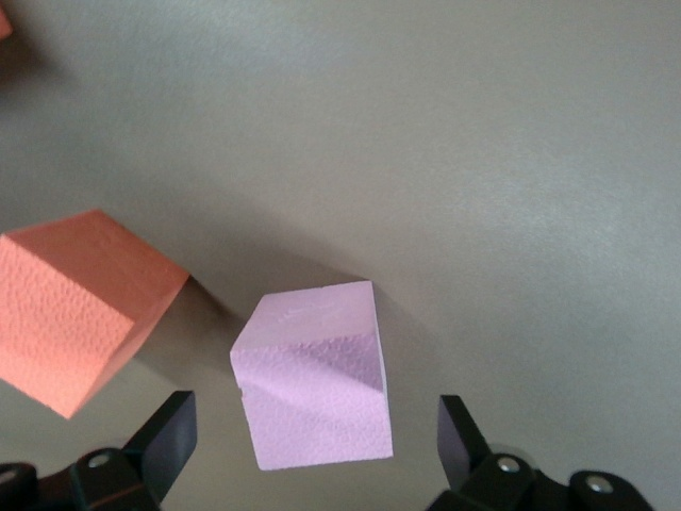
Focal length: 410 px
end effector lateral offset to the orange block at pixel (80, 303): 3.8 inches to the left
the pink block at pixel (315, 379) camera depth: 6.6 inches
